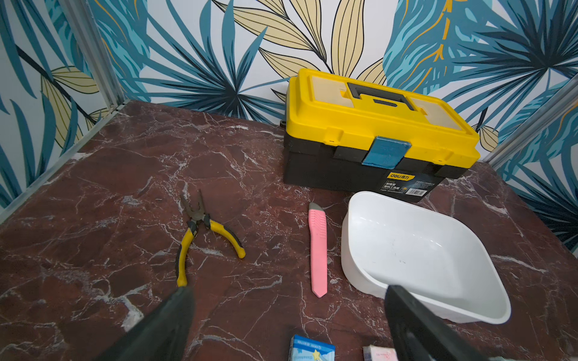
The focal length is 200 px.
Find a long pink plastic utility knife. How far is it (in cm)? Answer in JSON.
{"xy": [318, 222], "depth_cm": 37.8}
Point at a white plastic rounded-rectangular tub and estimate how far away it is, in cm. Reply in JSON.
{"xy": [408, 246], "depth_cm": 39.4}
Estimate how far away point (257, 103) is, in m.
0.571
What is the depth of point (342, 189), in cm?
45.0
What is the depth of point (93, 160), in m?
0.388
